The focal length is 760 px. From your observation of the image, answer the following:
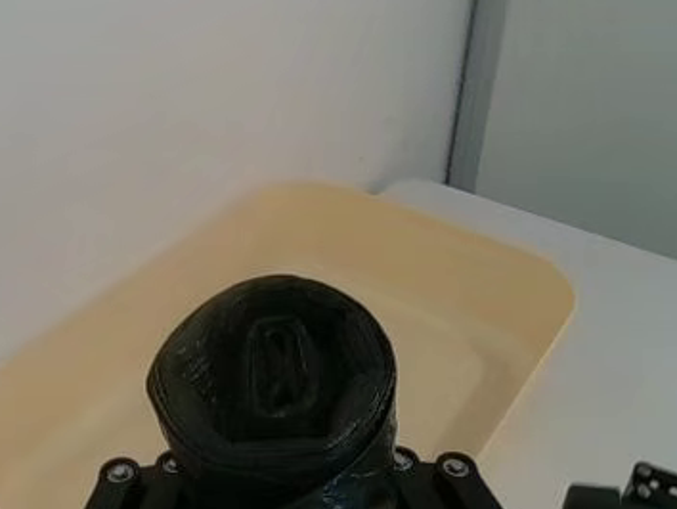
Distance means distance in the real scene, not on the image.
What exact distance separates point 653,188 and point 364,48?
34.0 centimetres

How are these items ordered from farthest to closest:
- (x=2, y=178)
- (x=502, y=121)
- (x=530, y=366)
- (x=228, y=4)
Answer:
(x=502, y=121) → (x=530, y=366) → (x=228, y=4) → (x=2, y=178)

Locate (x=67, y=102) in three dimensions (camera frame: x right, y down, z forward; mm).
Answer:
(-143, -80, 396)

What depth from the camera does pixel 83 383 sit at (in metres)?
0.457

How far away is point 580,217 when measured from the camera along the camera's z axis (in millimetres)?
846

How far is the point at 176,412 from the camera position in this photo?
116 mm

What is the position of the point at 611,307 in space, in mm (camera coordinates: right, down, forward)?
(211, 42, 609)

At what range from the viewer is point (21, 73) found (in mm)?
366

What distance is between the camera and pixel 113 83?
1.380ft

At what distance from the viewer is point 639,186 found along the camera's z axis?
0.797 meters

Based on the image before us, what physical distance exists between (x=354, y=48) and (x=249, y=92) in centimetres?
14.0

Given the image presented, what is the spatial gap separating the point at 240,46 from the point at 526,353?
0.288 m

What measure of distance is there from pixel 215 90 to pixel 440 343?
238mm

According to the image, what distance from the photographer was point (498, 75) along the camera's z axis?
824mm

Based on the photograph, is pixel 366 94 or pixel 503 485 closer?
pixel 503 485

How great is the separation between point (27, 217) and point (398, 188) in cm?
42.6

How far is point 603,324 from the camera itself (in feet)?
1.936

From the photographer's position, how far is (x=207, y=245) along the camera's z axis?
533 mm

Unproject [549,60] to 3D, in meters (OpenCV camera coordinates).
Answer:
(0.206, -0.189, 0.789)

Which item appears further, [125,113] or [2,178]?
[125,113]

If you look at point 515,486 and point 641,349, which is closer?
point 515,486

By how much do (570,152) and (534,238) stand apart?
0.174 metres

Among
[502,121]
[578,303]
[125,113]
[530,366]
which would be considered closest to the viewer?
[125,113]
